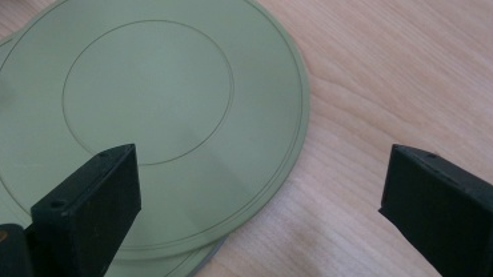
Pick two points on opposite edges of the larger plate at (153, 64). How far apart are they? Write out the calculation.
Physical size ≈ 15.6 cm
Edge pixels: (7, 57), (290, 168)
Size in the image = √((290 - 7)² + (168 - 57)²) = 304 px
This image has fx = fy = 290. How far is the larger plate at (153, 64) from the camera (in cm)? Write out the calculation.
Distance from the camera = focal length × physical size / size in the image = 290 × 15.6 / 304 = 14.9 cm
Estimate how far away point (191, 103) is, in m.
0.145
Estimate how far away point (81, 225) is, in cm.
6.0
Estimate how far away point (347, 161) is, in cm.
15.1
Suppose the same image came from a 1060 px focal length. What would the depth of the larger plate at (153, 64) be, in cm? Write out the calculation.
Distance from the camera = focal length × physical size / size in the image = 1060 × 15.6 / 304 = 54.4 cm
